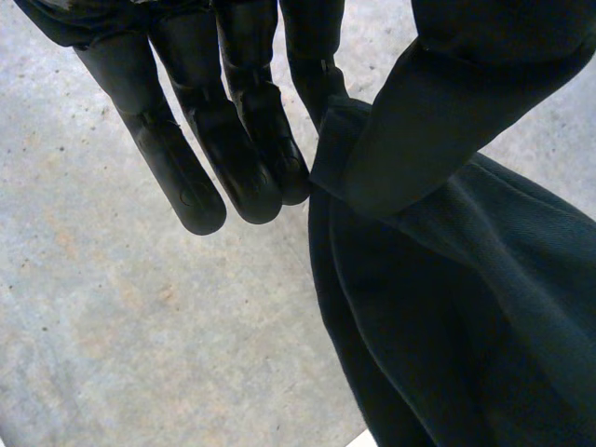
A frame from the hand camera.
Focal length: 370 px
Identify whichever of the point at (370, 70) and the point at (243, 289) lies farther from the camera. The point at (370, 70).
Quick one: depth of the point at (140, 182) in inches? 27.0 inches.
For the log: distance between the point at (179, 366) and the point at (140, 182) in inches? 13.5 inches.
